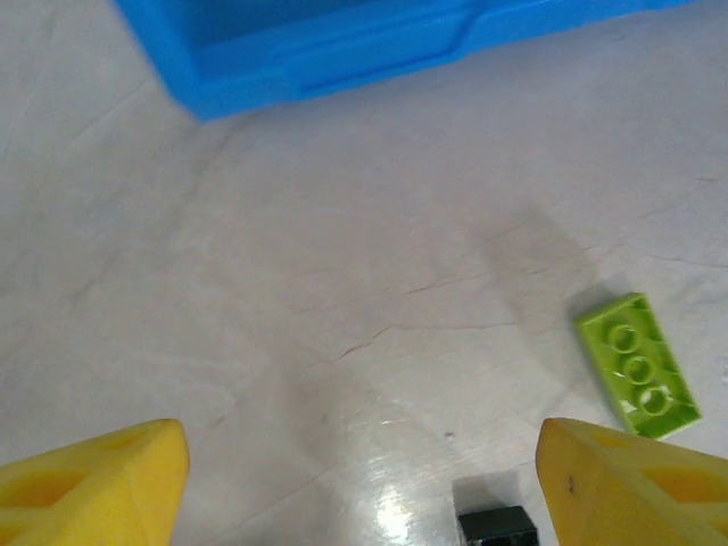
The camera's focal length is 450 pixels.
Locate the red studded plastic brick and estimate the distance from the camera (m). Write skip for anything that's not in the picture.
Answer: skip
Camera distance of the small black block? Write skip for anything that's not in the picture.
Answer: About 0.198 m.
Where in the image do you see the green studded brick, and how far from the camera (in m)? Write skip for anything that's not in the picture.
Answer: (637, 366), 0.204 m
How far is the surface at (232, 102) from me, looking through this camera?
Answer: About 0.174 m.
